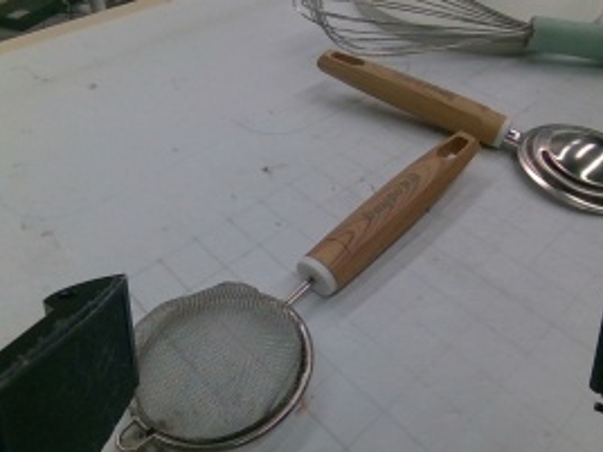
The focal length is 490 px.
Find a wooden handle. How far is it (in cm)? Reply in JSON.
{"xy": [446, 109], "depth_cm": 27.8}
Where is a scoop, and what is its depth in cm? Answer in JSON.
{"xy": [581, 165], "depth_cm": 26.1}
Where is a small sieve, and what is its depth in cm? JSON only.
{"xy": [223, 340], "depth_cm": 19.2}
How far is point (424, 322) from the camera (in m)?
0.201
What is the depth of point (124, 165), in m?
0.272
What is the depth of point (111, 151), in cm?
28.1
